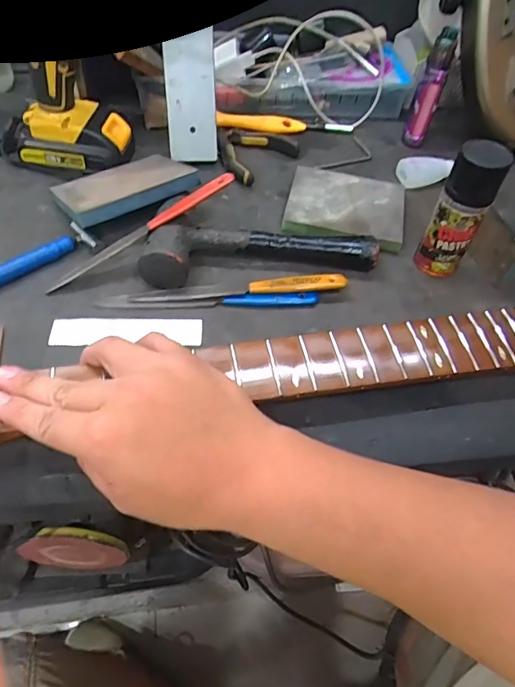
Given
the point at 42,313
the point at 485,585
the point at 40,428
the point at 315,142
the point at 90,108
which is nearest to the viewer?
the point at 485,585

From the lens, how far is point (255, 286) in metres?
0.408

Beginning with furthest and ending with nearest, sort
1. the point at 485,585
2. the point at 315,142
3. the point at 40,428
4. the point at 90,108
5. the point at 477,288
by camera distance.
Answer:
the point at 315,142, the point at 90,108, the point at 477,288, the point at 40,428, the point at 485,585

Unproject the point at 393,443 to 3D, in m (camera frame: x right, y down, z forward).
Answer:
(0.100, 0.073, 0.343)

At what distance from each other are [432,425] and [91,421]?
0.791 ft

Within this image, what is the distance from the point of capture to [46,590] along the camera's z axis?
0.600 m

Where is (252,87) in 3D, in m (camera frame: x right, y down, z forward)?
(-0.006, -0.307, 0.561)

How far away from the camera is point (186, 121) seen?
0.494 metres

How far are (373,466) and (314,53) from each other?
55.5 cm

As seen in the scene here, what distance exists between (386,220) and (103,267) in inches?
10.87

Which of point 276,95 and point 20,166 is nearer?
point 20,166

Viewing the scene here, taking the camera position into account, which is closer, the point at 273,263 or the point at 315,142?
the point at 273,263

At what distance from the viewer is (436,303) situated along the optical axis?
1.389ft

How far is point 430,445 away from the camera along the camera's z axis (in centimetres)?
34.6

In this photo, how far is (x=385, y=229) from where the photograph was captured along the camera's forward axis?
0.458 meters

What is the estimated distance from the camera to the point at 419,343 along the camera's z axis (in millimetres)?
361

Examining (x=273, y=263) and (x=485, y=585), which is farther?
(x=273, y=263)

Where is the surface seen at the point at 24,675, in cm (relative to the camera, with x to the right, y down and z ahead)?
(-20.3, 29.0, 40.9)

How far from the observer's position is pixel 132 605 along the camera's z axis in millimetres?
912

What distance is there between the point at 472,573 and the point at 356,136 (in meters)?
0.511

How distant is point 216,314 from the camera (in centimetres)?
39.6

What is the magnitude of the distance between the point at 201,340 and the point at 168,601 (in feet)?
2.499

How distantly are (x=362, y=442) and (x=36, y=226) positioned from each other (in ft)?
1.170
